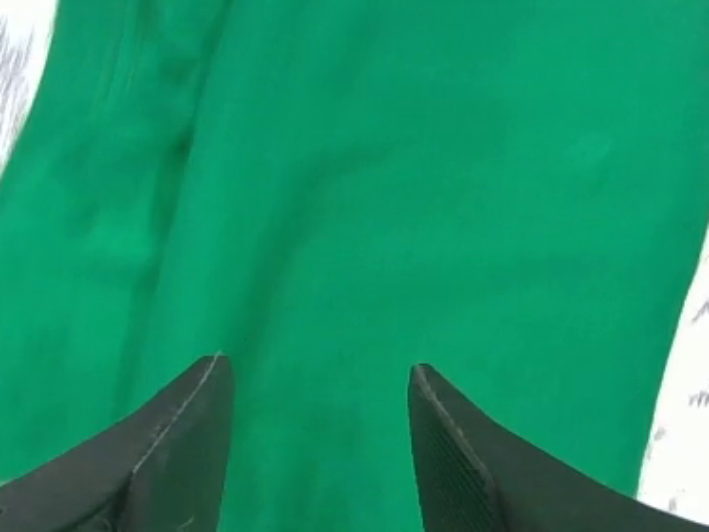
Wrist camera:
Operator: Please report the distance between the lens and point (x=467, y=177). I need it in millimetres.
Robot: I'd estimate 234 mm.
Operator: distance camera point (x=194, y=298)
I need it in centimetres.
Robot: It's about 21.0 cm away.
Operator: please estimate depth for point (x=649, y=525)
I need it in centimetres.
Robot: Roughly 7.1 cm.
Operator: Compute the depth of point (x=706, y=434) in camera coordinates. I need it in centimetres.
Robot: I'd say 28.5 cm.
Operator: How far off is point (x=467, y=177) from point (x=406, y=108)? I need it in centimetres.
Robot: ~2.8 cm
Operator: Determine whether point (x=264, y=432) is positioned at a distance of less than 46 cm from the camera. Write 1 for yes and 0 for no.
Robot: 1
